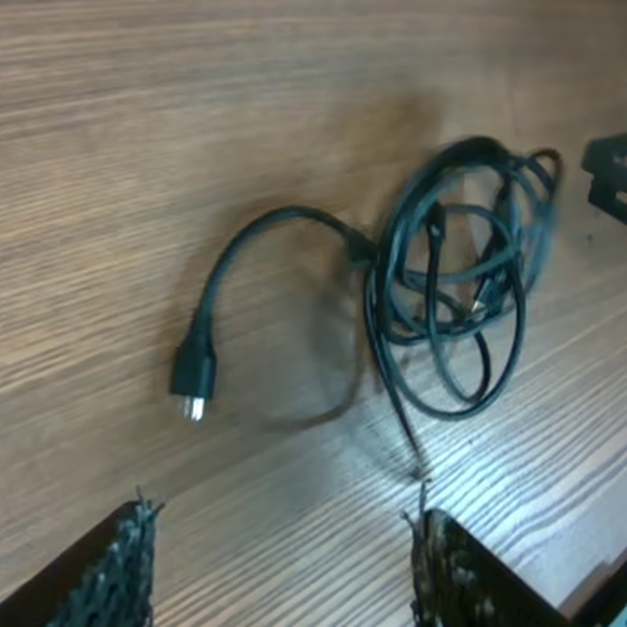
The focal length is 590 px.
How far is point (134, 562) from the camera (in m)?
0.08
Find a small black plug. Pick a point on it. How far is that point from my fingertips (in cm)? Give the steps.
Where the fingertips would meet: pixel (285, 534), depth ≈ 9.5 cm
Small black plug: pixel (192, 373), depth ≈ 28.1 cm
Ahead = object depth − fingertip depth = 28.1 − 9.5 = 18.6 cm
Right of the fingertips ≈ -4.7 cm
Down from the fingertips ≈ -1.2 cm
Straight-line distance = √(ahead² + right² + down²) = √(18.6² + (-4.7)² + (-1.2)²) = 19.2 cm
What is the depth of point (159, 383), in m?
0.28
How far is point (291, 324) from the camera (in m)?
0.32
